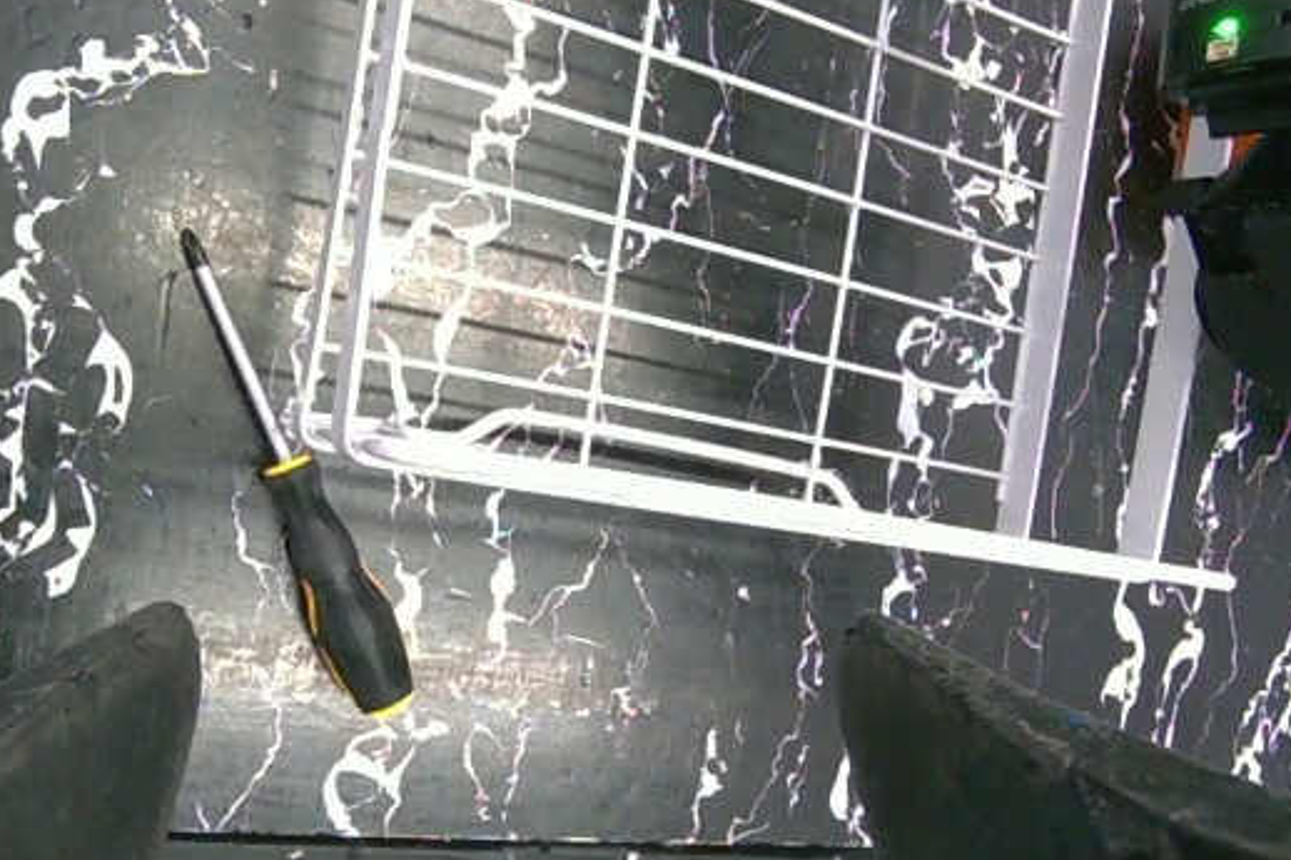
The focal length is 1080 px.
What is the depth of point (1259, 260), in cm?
26.6
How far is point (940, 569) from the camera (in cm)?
44.4
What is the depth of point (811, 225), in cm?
40.3
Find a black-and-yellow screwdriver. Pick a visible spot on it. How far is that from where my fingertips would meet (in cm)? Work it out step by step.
Where the fingertips would meet: at (513, 628), depth ≈ 14.9 cm
Black-and-yellow screwdriver: at (350, 614), depth ≈ 32.7 cm
Forward = object depth − fingertip depth = 32.7 − 14.9 = 17.8 cm
Right of the fingertips ≈ -5.2 cm
Down from the fingertips ≈ 1.7 cm
Total distance = √(forward² + right² + down²) = √(17.8² + (-5.2)² + 1.7²) = 18.6 cm
